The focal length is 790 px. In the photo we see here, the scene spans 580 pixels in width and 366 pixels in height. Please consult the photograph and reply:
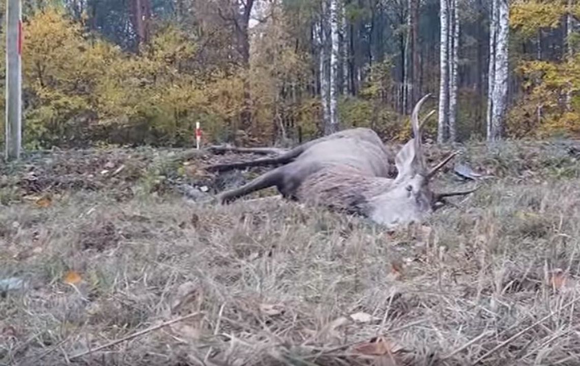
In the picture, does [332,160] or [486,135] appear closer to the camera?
[332,160]

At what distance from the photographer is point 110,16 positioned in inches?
1553

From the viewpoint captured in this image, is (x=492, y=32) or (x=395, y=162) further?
(x=492, y=32)

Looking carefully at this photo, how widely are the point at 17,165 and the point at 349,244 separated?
19.3ft

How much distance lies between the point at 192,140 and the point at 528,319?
857 inches

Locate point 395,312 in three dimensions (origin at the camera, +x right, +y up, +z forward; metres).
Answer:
(0.40, -0.49, 2.99)

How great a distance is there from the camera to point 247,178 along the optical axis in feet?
28.5

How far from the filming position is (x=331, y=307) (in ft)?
9.64

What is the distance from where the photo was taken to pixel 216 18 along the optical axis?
31.5m

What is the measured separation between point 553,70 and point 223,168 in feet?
50.7

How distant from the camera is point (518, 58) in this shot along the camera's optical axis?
36.4 m

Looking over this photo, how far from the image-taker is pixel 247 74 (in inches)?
1089

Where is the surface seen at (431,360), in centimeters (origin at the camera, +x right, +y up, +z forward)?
(44, -55, 246)

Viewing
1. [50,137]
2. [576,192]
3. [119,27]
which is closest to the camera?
[576,192]

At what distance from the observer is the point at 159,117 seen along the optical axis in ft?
78.2

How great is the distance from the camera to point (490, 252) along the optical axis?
159 inches

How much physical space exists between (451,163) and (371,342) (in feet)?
24.2

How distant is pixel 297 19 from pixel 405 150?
91.4ft

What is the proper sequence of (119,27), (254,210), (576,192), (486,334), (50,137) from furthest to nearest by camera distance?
1. (119,27)
2. (50,137)
3. (576,192)
4. (254,210)
5. (486,334)

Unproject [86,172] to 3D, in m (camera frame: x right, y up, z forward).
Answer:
(-2.31, 0.12, 8.99)

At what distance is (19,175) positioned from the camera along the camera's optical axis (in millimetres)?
8555

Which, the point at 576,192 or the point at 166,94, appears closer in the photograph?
the point at 576,192

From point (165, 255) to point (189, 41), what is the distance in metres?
24.6
